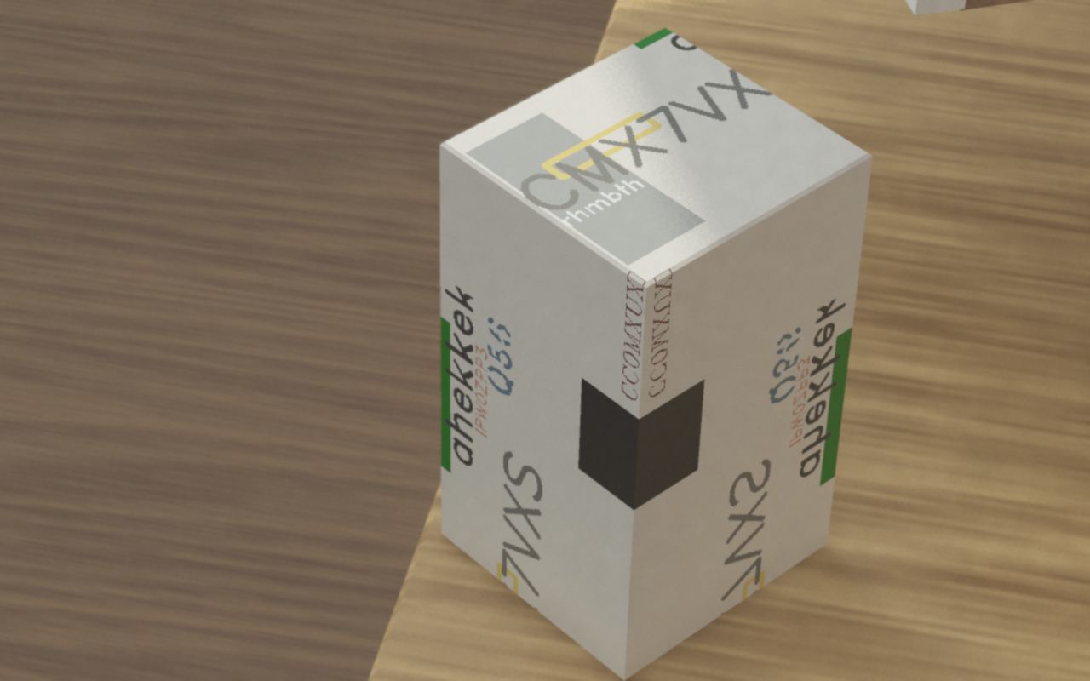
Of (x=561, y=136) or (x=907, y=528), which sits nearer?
(x=561, y=136)

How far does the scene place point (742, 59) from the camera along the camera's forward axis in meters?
0.90

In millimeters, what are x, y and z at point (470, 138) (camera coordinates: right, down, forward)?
(-17, -46, 659)

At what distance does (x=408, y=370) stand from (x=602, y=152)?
1.27 m

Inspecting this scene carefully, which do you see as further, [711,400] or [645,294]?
[711,400]

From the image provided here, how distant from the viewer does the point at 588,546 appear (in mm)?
686

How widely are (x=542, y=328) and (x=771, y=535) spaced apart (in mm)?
95

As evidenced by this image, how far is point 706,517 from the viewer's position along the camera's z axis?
0.69 m

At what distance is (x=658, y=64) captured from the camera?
68.3cm

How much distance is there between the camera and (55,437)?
73.39 inches

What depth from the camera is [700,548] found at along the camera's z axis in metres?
0.69

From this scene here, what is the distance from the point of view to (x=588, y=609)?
0.70 m

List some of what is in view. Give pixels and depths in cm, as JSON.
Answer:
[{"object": "box", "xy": [645, 343], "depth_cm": 63.2}]

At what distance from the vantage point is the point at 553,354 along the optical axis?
2.169 ft

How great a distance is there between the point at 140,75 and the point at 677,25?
130.3cm

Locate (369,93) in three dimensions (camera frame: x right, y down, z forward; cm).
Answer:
(-13.1, -18.4, 215.6)

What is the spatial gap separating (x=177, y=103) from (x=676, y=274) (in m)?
1.55

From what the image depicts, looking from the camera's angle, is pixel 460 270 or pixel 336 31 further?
pixel 336 31
